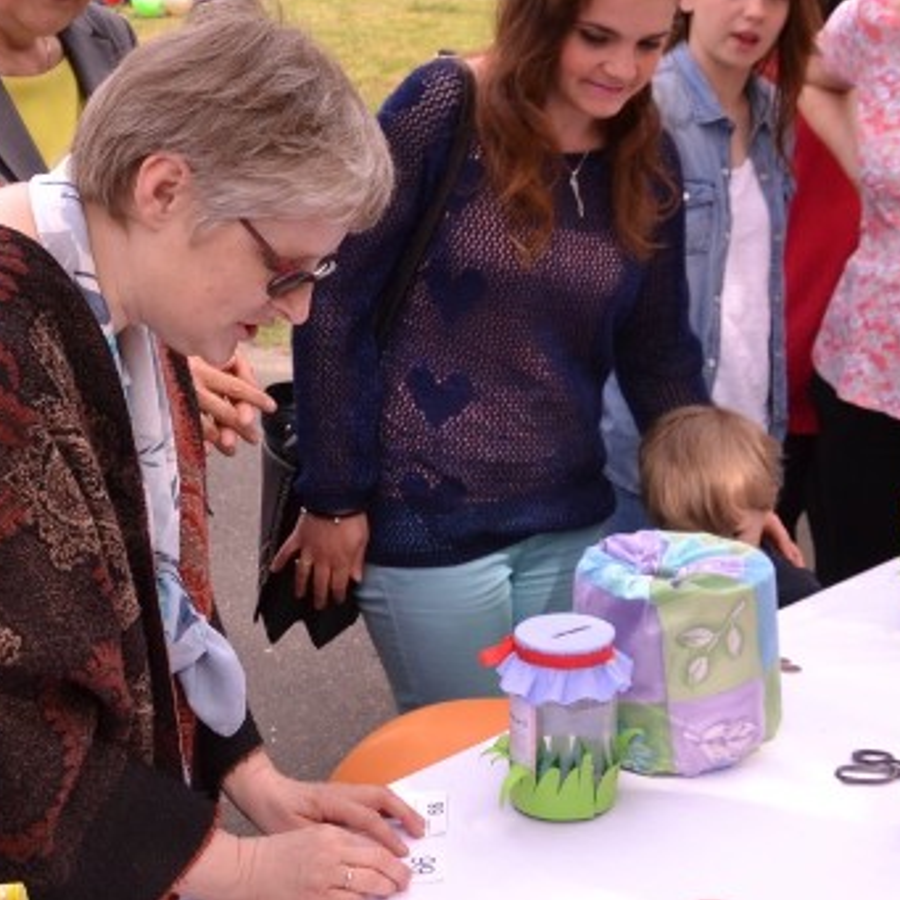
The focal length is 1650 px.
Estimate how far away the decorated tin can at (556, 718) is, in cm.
171.5
